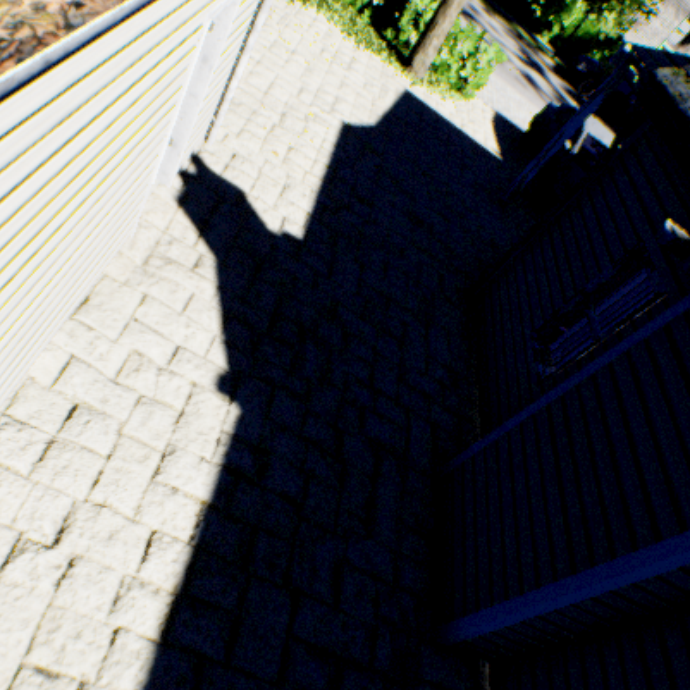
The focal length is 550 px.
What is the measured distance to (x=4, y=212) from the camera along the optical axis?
249cm

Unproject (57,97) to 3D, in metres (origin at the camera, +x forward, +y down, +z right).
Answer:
(2.52, -1.07, -1.28)

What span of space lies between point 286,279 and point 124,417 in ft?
10.0

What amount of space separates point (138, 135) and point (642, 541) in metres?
4.58

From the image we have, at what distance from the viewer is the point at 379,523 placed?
17.4 feet

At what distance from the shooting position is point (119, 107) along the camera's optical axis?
137 inches

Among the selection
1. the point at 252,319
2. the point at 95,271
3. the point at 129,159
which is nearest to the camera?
the point at 129,159

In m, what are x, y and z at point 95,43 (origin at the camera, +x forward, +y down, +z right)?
(2.68, -1.36, -1.16)

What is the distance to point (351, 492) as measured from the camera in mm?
5353

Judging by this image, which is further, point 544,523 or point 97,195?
point 544,523

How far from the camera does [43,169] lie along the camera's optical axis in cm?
273

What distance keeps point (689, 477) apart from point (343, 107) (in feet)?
31.7

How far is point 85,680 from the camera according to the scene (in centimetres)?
311

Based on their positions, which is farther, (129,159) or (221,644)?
(129,159)

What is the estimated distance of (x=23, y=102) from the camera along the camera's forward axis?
7.28ft

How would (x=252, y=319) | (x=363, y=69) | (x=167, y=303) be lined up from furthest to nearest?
1. (x=363, y=69)
2. (x=252, y=319)
3. (x=167, y=303)

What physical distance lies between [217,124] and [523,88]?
17.1 m

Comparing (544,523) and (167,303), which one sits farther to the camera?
(167,303)

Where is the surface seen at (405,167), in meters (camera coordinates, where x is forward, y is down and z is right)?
(11.28, -3.27, 1.08)

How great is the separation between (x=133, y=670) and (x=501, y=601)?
9.64 ft

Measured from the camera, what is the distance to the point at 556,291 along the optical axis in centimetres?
747

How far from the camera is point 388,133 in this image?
11.9 meters

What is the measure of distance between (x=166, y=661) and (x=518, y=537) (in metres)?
3.04
